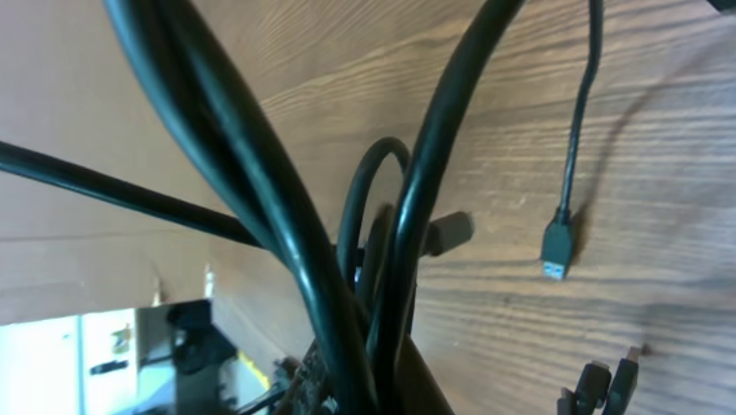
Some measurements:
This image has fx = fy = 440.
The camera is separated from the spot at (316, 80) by 504 millimetres.
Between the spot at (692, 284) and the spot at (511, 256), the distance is 103 millimetres.
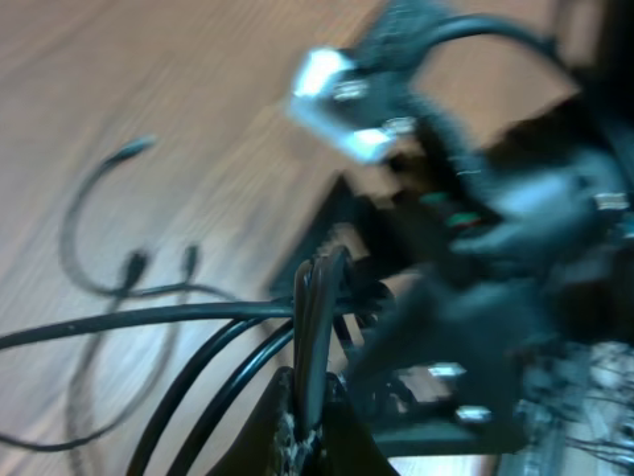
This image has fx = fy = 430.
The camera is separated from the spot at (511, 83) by 582 millimetres.
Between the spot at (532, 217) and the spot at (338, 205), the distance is 95 millimetres.
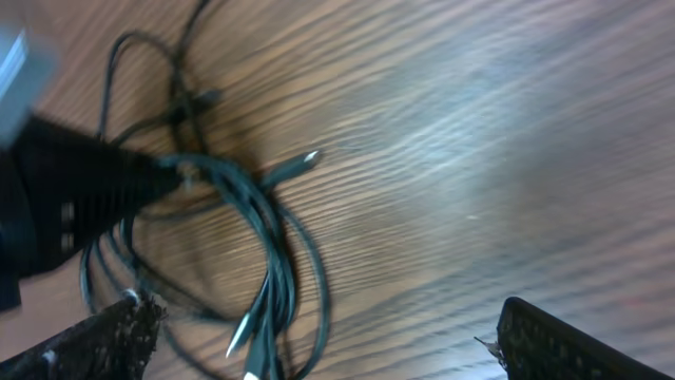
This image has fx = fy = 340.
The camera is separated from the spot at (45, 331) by 339 millimetres.
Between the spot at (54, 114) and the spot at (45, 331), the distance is 215 millimetres.
